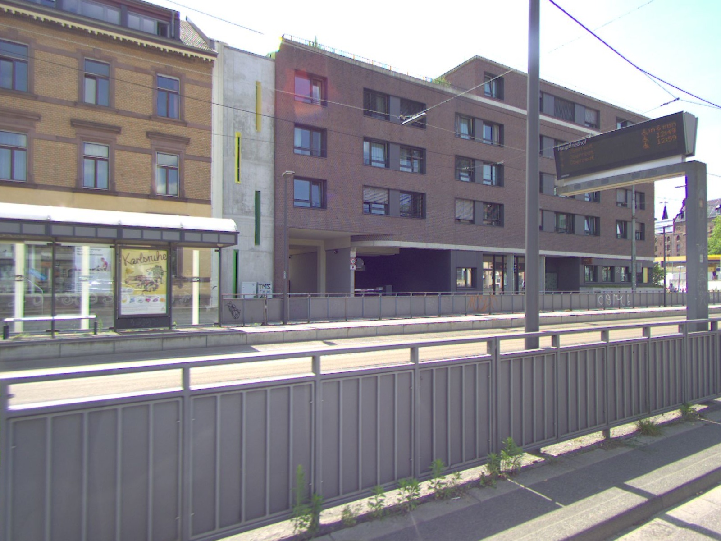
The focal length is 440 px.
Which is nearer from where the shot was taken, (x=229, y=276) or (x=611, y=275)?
(x=229, y=276)

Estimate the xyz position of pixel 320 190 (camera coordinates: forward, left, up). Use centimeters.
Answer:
(2620, 237, 452)

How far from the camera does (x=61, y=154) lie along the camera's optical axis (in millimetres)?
19271

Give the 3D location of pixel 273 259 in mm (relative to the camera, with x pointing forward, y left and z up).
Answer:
(24233, 4789, 596)

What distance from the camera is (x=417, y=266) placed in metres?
34.0

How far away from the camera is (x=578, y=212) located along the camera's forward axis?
3896cm

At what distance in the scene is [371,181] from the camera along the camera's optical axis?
90.7 feet

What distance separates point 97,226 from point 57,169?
1214 cm

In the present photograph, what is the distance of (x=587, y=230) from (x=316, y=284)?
25.2m

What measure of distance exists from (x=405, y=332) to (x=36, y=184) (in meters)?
16.9

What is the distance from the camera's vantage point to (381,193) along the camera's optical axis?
28.2 meters

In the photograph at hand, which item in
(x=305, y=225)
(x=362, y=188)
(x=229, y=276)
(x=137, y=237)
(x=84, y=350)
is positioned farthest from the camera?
(x=362, y=188)

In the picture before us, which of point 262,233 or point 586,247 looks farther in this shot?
point 586,247

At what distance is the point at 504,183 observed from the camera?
33970 mm

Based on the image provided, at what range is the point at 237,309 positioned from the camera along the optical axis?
13.5 m

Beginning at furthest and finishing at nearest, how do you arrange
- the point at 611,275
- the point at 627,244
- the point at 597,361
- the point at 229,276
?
the point at 611,275 > the point at 627,244 > the point at 229,276 > the point at 597,361

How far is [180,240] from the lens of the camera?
11.0 m

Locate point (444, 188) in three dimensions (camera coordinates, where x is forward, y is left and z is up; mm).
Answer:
(30762, -5786, 5442)

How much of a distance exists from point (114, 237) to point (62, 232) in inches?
40.1

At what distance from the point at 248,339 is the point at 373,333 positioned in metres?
3.67

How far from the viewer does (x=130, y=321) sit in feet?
39.0

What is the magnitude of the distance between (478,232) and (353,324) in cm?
2174

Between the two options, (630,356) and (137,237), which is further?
(137,237)
